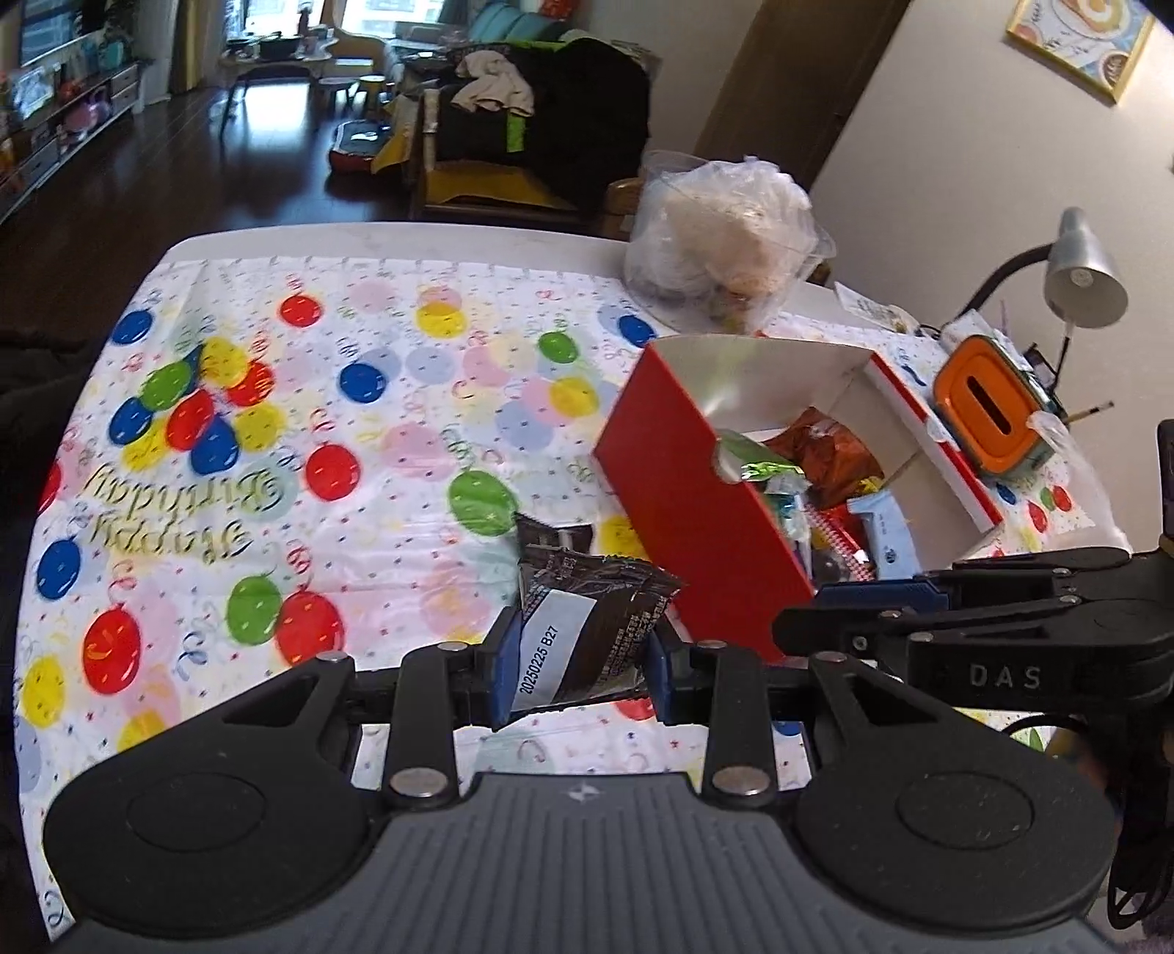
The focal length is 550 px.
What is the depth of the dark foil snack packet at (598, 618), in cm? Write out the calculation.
Real size ≈ 3.5 cm
Edge pixels: (594, 697), (602, 556)
Apparent size = sqrt((602 - 594)^2 + (697 - 556)^2) = 141 px
Distance = focal length * real size / apparent size = 550 * 3.5 / 141 = 13.7 cm
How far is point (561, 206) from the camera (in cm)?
189.1
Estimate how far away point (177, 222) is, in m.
1.601
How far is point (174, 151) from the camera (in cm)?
197.3
